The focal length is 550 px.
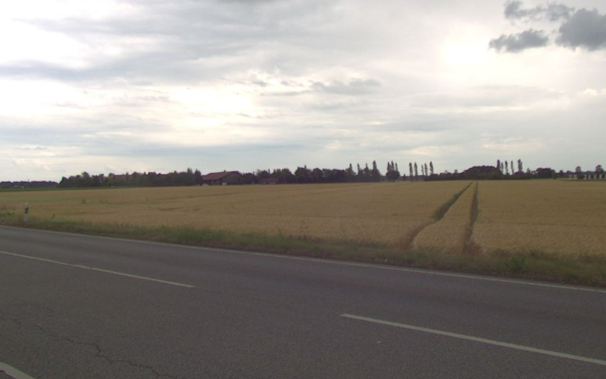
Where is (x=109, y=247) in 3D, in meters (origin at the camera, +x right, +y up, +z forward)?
(-5.41, -1.58, 15.24)

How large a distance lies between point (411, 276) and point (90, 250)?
347 inches

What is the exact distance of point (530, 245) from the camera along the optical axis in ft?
45.5

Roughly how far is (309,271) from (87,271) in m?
4.27

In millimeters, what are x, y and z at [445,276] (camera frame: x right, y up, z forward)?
(2500, -1477, 9665)

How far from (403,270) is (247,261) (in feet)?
11.1

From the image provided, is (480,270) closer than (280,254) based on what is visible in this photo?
Yes

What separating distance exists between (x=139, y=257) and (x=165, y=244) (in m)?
3.26

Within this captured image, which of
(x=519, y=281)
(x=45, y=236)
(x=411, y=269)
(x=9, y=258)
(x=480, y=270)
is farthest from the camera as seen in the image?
(x=45, y=236)

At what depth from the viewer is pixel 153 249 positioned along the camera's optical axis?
14789 millimetres

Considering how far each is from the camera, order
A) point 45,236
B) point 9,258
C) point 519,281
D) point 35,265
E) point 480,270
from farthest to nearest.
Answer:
point 45,236, point 9,258, point 35,265, point 480,270, point 519,281

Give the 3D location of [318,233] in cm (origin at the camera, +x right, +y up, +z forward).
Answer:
(53, -147, 1884)

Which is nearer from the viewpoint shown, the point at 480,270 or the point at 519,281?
the point at 519,281

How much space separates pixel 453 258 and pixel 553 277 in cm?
295

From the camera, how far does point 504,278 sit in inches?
368

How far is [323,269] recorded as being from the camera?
10680mm

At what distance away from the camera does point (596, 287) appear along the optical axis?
840 cm

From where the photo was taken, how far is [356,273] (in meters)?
9.96

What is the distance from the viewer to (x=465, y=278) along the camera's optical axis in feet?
30.5

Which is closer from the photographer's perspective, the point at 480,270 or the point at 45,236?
the point at 480,270

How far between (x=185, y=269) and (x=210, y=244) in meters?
4.24

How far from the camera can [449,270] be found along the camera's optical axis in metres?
10.3

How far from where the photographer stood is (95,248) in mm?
15033
